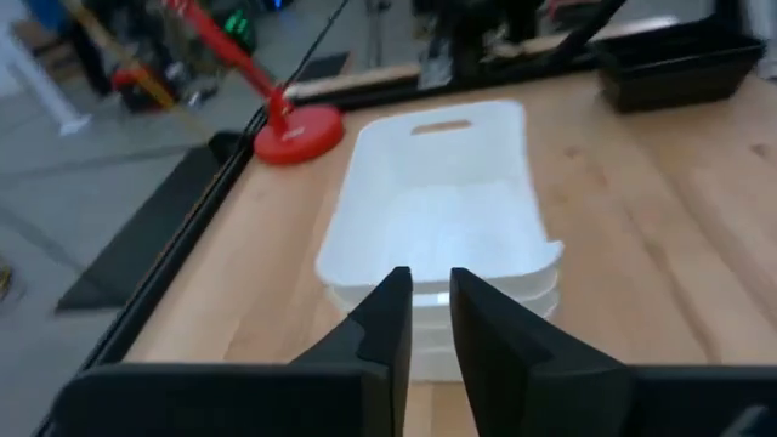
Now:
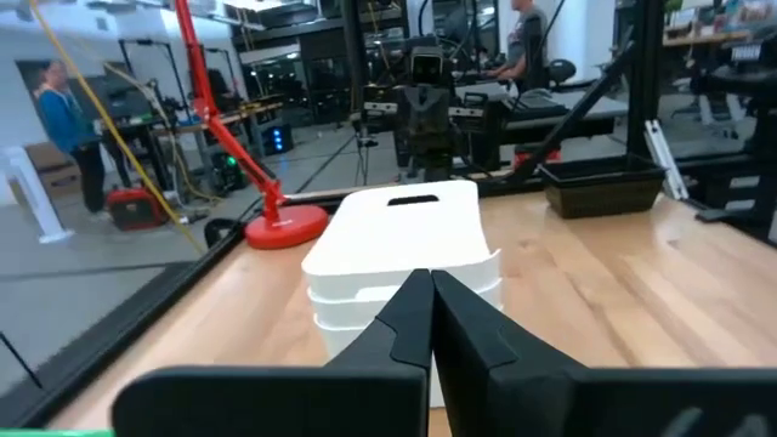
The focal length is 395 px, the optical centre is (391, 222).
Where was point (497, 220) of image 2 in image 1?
[536, 115]
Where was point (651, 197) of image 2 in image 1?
[736, 81]
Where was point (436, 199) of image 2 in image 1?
[471, 125]
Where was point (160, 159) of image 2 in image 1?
[154, 29]
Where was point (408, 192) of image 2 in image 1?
[436, 117]
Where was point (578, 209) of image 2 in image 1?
[640, 102]
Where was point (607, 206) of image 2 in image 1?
[676, 97]
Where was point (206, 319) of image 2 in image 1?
[230, 260]
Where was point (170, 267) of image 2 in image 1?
[189, 153]
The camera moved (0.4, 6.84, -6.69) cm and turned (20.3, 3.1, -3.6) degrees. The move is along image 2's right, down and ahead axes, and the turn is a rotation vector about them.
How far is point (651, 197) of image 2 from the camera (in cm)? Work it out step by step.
Same point in image 1: (736, 81)
Lens distortion: small
Without the rotation = (736, 81) rotated by (-20.3, -3.1, 3.6) degrees = (688, 248)
Shift in y = 248 - 197 = 51 px
Pixels from centre = 248 - 222 = 26 px
Depth = (focal length * move down - pixels from centre * move ahead) / shift = (395 * 6.84 - 26 * (-6.69)) / 51 = (2701.8 - (-173.94)) / 51 = 2875.74 / 51 = 56.4 cm
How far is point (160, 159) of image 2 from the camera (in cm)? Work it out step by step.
Same point in image 1: (154, 29)
Lens distortion: small
Without the rotation = (154, 29) rotated by (-20.3, -3.1, 3.6) degrees = (159, 165)
Shift in y = 165 - 159 = 6 px, too small to triangulate
Depth ≈ 448.6 cm
